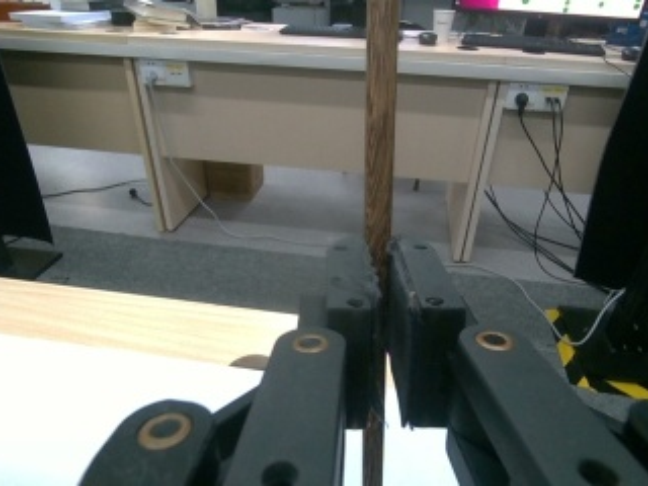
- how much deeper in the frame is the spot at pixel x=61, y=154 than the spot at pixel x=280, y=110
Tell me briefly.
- 1.07m behind.
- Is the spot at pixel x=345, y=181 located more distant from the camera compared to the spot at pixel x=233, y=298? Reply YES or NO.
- YES
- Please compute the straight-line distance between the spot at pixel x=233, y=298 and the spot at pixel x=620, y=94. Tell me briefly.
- Around 1.35m, point to point.
